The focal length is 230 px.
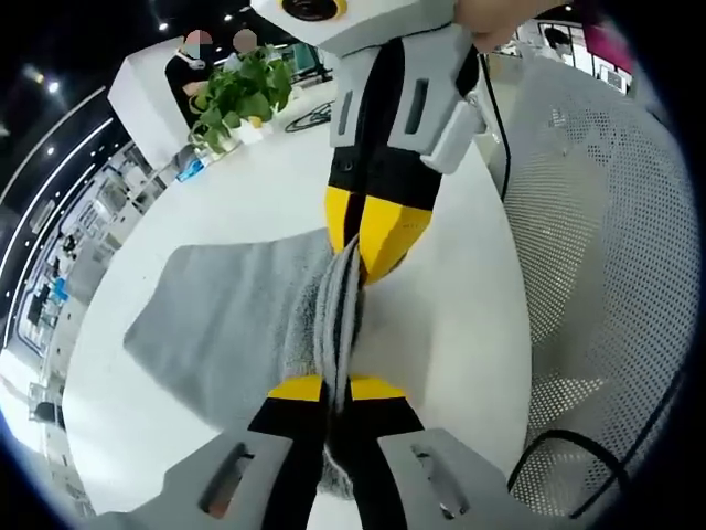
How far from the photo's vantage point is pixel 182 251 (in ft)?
0.941

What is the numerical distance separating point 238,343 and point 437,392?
6.19 inches

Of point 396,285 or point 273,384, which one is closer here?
point 273,384

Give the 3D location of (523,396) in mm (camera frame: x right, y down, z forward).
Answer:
(114, 82, 100)

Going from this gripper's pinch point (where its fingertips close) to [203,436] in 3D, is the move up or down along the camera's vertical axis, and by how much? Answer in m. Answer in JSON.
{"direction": "down", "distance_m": 0.099}

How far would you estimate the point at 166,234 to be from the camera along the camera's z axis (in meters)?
0.429

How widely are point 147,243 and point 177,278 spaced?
1.271 feet

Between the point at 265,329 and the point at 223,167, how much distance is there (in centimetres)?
59.0

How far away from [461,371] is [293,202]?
0.272 metres

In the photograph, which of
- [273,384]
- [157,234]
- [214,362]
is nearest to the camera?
[273,384]

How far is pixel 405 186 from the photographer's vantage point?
8.8cm

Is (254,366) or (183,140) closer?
(254,366)

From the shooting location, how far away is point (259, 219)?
303mm

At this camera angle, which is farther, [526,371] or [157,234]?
[157,234]

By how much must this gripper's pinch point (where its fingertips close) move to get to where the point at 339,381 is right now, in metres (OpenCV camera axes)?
(0.000, 0.001, -0.025)

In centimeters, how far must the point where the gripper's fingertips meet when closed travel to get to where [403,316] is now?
6.2

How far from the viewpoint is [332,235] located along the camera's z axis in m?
0.129

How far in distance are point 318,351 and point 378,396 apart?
42 mm

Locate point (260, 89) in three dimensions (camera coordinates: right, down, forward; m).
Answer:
(-0.222, -0.470, 0.450)

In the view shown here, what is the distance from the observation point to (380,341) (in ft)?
0.518

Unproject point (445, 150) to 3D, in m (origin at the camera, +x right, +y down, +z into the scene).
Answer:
(0.038, -0.045, 0.075)

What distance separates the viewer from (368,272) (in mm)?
114

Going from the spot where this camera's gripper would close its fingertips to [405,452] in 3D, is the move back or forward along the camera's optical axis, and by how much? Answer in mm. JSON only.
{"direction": "back", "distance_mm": 75}

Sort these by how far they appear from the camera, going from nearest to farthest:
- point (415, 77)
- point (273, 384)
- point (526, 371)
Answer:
1. point (415, 77)
2. point (526, 371)
3. point (273, 384)

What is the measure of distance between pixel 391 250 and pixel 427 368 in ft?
0.282

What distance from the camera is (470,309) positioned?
150mm

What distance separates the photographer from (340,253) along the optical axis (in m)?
0.126
